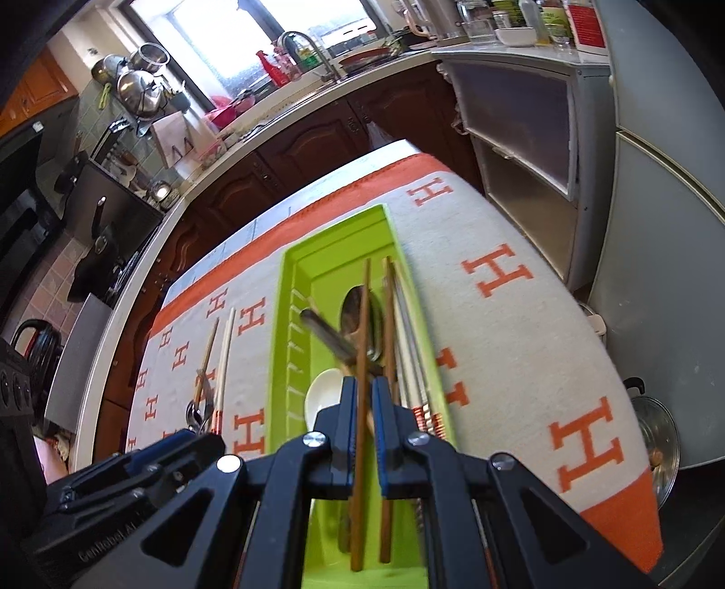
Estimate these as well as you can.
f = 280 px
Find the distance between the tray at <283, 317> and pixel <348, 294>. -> 0.061 m.
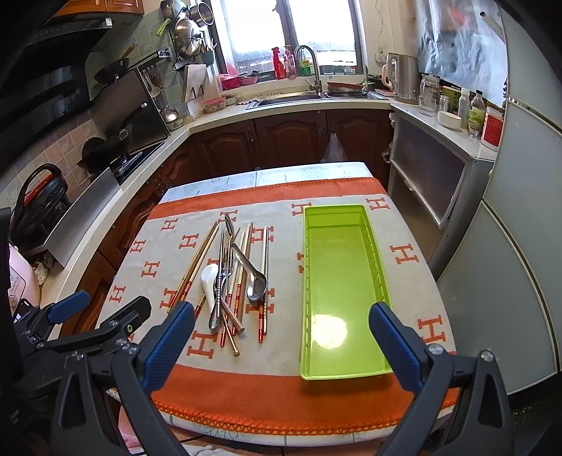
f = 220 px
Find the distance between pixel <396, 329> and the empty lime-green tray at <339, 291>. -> 0.242 m.
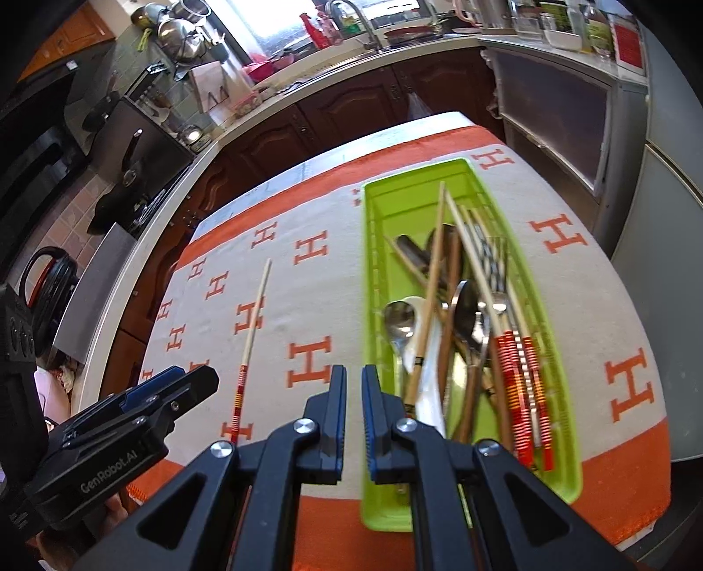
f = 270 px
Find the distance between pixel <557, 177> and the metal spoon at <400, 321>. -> 0.810 m.
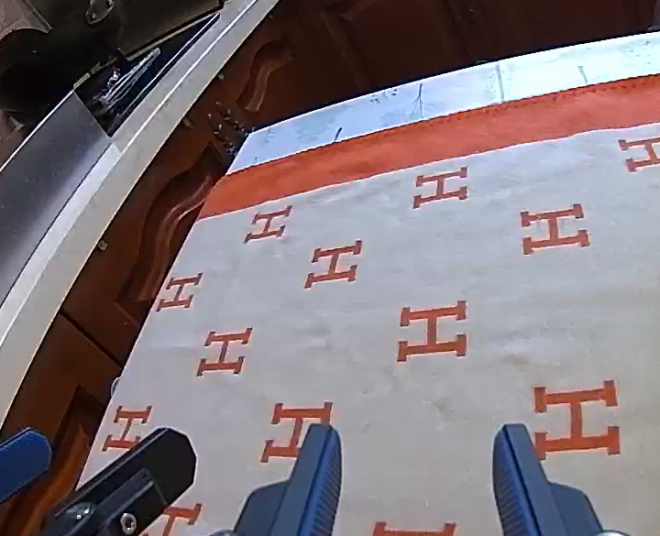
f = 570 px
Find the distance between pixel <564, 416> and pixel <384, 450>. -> 0.105 m.
